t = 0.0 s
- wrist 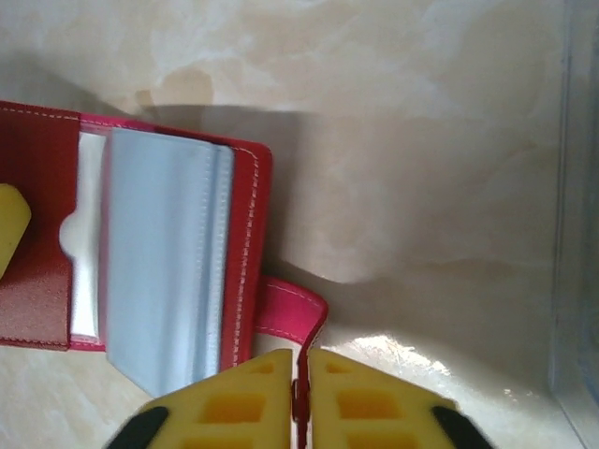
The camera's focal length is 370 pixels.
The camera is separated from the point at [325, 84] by 107mm.
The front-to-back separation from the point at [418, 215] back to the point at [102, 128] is 39mm.
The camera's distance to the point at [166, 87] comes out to 136mm.
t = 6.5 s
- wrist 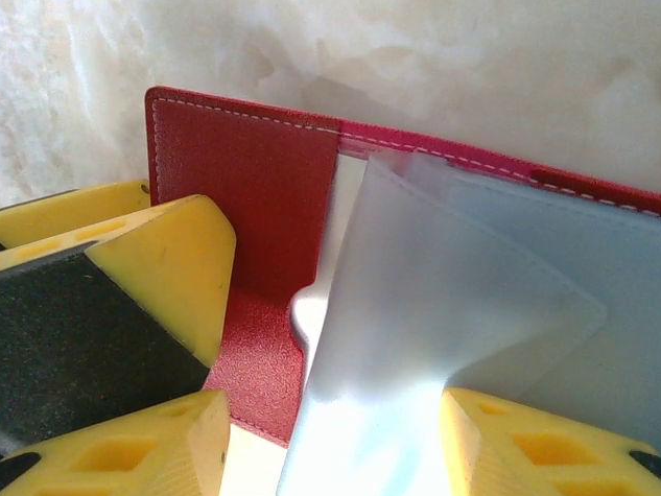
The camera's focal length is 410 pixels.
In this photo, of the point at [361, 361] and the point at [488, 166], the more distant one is the point at [361, 361].
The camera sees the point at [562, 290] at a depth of 76mm.
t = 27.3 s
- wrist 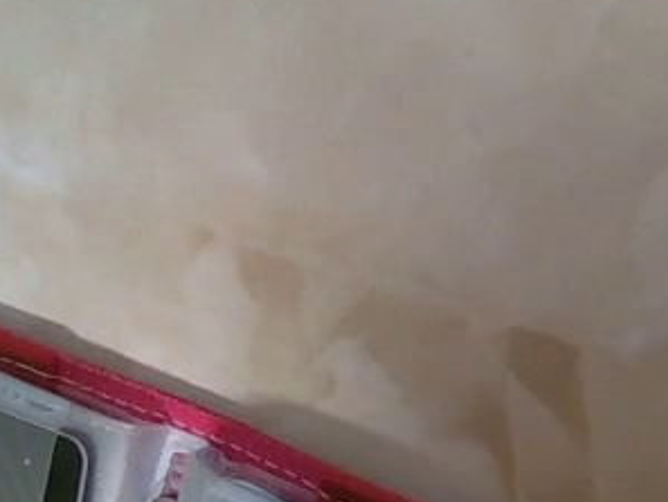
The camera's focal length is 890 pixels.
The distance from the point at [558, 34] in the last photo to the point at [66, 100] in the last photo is 67mm.
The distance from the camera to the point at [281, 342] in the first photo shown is 127mm.
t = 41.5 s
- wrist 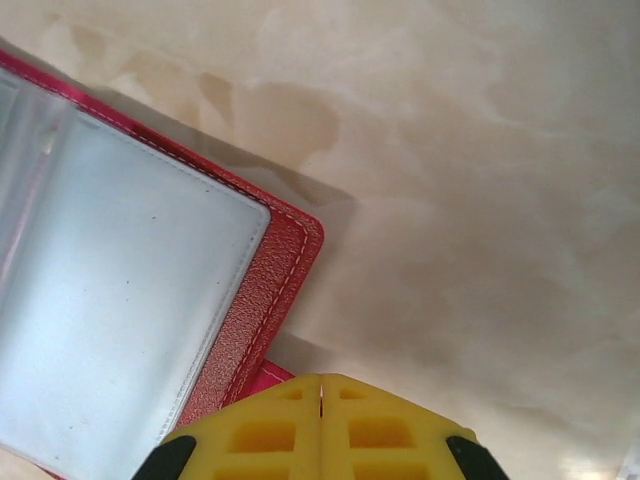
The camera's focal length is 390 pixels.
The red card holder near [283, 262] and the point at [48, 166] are 70mm apart.
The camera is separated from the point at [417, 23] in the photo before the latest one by 106mm.
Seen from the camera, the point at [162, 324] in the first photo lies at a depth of 123mm.
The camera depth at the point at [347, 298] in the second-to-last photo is 110mm.
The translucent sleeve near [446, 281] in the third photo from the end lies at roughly 86mm from the camera.
